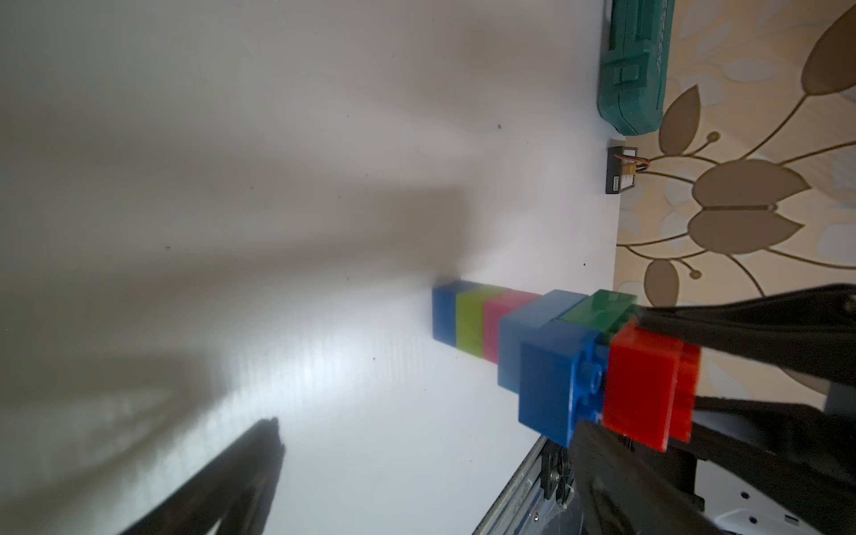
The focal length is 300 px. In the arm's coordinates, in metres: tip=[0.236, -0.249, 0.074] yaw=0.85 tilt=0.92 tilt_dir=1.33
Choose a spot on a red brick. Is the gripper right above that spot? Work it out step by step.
Red brick: pixel (642, 384)
Spot straight below the gripper: (324, 378)
Gap right in the picture ~ 0.060 m
Gap up in the picture ~ 0.009 m (measured parallel to the ground, though from here the point appears below the landing spot)
Picture right, in the arm's axes = (cos(yaw), sin(yaw)) = (cos(0.85), sin(0.85)) = (0.660, 0.751)
Picture up, in the arm's axes = (-sin(yaw), cos(yaw)) = (-0.751, 0.660)
Move = gap right * picture right + gap up * picture up = 0.060 * (0.660, 0.751) + 0.009 * (-0.751, 0.660) = (0.033, 0.051) m
Goal = tip + move = (0.236, -0.249) + (0.033, 0.051) = (0.269, -0.198) m
Distance to move = sqrt(0.033**2 + 0.051**2) = 0.061 m
Lined up (within 0.02 m)? 0.061 >= 0.02, so no
